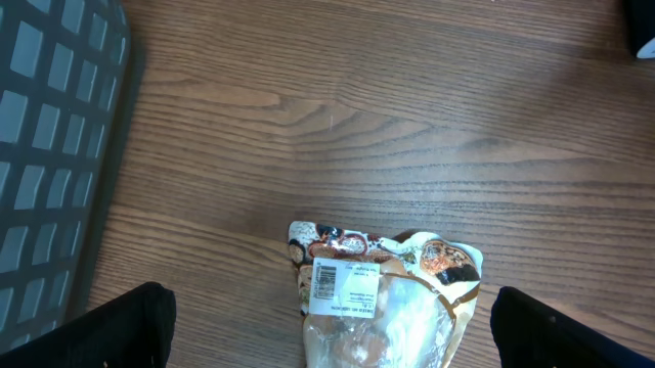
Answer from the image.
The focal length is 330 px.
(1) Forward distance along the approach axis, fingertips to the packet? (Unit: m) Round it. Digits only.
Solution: 0.12
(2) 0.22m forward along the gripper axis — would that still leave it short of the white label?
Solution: no
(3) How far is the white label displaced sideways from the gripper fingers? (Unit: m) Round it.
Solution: 0.01 to the right
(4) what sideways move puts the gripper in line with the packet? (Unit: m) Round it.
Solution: 0.04 to the right
